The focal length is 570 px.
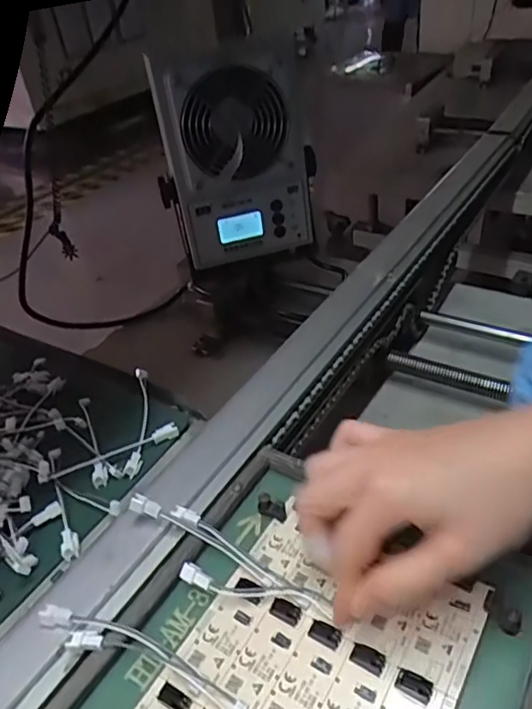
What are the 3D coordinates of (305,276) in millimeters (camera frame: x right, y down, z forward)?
(50, -99, 721)

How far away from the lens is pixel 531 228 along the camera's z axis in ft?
3.04

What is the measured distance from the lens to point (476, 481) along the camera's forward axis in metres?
0.26

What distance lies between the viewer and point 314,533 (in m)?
0.30

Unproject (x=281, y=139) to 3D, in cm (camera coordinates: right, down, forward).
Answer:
(1.5, -21.6, 57.2)

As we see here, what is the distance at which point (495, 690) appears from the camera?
272 millimetres

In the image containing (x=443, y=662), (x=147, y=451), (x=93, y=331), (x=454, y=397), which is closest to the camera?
(x=443, y=662)

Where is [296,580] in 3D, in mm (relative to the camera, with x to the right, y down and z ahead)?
(17, 128, 323)

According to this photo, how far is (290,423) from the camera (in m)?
0.42

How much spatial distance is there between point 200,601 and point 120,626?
0.146 ft

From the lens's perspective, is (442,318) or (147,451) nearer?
(147,451)

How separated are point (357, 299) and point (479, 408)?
0.16 m

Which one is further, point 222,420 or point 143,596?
point 222,420

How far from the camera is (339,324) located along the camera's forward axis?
499 millimetres

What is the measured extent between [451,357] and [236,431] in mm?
314

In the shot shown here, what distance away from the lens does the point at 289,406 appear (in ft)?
1.43

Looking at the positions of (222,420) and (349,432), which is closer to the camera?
(349,432)

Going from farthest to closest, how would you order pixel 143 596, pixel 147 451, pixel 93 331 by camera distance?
pixel 93 331
pixel 147 451
pixel 143 596

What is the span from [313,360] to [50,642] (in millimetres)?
268

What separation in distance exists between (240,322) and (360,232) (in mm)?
509

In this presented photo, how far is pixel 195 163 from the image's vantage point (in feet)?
1.90

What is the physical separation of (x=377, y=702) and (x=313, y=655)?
36 millimetres

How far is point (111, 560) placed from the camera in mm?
331
